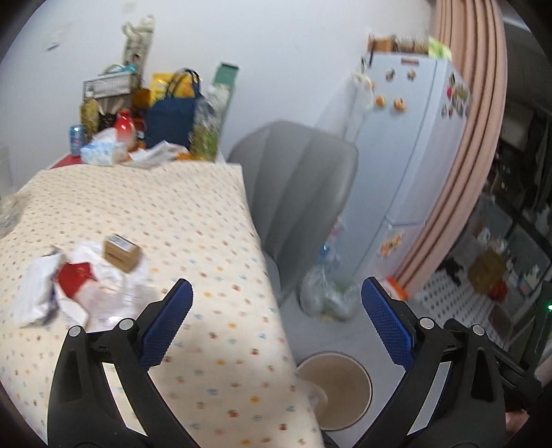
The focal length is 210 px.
Would you say the surface at [163, 68] sits under 380 millimeters away from the camera?
A) Yes
B) No
B) No
nearer the camera? the surface at [342, 61] or the surface at [307, 131]
A) the surface at [307, 131]
B) the surface at [342, 61]
A) the surface at [307, 131]
What distance separates the surface at [443, 255] from the camera?
A) 2018 millimeters
B) 1007 millimeters
B) 1007 millimeters
What is the distance between the camera and the surface at [434, 304]?
A) 1271 millimeters
B) 2460 millimeters
A) 1271 millimeters
Tell me how far into the scene the surface at [427, 195] sits, measured from the camera.
A) 1840 millimeters
B) 929 millimeters
B) 929 millimeters
what depth is the surface at [169, 105] at
A) 551 millimeters
B) 1317 millimeters
C) 852 millimeters
D) 357 millimeters
A) 551 millimeters
Between the surface at [169, 105] and the surface at [434, 304], how far is it?
A) 3070 millimeters
B) 2083 millimeters
C) 6670 millimeters
D) 4525 millimeters
B) 2083 millimeters
Can you measure the surface at [443, 255] to the surface at [163, 68]?
A) 2801 millimeters
B) 1841 millimeters
B) 1841 millimeters
